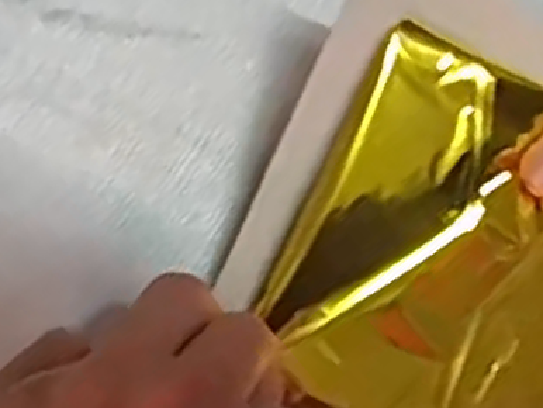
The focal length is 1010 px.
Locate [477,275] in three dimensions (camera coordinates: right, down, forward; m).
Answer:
(0.065, 0.022, 0.318)

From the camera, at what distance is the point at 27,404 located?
0.847 feet

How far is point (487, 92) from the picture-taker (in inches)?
12.75

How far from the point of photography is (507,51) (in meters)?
0.33

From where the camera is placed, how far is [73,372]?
0.851ft

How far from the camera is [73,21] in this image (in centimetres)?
40.7

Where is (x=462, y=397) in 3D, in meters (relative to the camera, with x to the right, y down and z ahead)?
(0.058, 0.059, 0.306)

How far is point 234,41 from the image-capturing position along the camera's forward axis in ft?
1.30

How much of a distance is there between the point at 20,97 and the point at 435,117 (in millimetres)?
165

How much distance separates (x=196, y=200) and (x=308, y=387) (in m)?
0.09

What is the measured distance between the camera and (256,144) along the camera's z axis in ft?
1.24

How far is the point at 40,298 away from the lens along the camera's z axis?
0.36 m

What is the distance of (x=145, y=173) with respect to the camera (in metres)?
0.38

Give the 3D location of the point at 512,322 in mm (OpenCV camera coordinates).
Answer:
(75, 37, 311)
